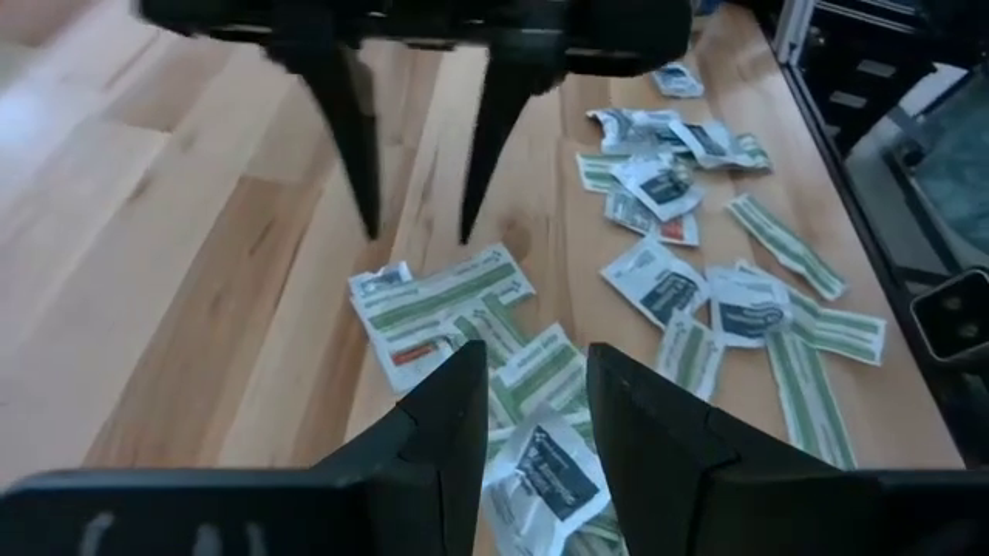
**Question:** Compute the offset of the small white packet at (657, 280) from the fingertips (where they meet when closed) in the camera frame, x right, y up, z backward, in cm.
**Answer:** 8.0, 2.0, -17.4

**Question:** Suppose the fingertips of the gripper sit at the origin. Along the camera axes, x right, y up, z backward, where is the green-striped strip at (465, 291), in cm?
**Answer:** -2.6, 1.5, -14.3

